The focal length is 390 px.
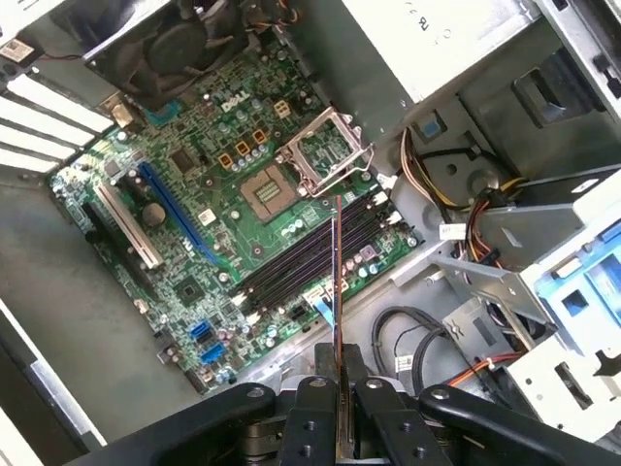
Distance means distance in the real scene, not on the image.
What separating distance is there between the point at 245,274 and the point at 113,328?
0.377 feet

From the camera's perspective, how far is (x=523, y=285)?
0.210m

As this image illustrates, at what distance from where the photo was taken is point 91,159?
1.126 feet

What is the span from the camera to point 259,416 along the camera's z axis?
0.101m

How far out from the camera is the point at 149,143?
0.344m

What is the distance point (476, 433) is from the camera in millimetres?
94

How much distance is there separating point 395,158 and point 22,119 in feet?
0.963

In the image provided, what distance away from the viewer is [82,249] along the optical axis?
336mm

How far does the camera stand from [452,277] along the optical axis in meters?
0.332

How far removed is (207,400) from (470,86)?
13.08 inches

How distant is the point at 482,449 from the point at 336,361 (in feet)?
0.212

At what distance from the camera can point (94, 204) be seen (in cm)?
34.2

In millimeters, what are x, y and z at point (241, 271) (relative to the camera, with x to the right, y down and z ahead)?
(-64, 31, 348)

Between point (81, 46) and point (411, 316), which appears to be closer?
point (81, 46)

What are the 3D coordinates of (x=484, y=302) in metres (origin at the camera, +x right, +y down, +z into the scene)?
(0.139, 0.052, 0.306)

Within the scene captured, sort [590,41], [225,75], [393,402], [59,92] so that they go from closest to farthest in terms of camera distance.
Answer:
[393,402], [590,41], [59,92], [225,75]

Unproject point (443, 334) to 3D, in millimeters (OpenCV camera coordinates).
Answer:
(119, 87, 343)

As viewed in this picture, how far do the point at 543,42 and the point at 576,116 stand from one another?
0.164 ft

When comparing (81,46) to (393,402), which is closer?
(393,402)

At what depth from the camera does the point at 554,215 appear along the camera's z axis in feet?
0.735

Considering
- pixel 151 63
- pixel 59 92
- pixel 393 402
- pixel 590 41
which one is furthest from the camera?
pixel 59 92

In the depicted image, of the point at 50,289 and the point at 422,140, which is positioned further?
the point at 422,140

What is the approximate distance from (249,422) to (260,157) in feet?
0.900
